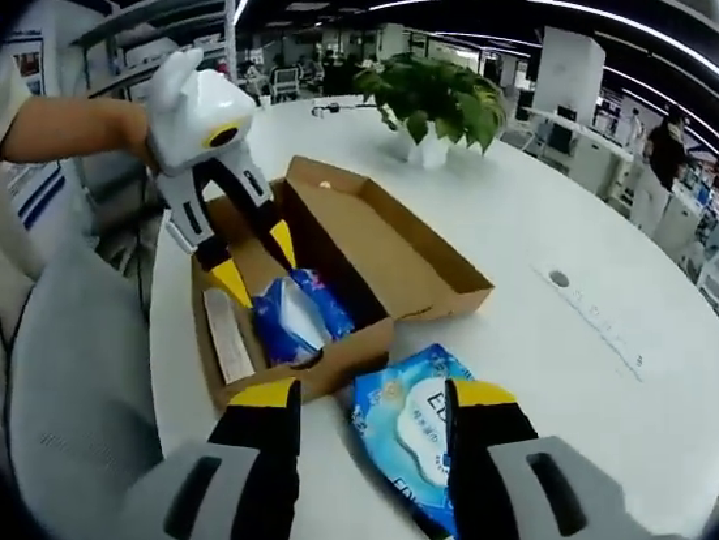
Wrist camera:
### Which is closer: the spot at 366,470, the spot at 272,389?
the spot at 272,389

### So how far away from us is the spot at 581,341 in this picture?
about 28.3 cm

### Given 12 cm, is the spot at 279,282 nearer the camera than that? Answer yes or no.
no

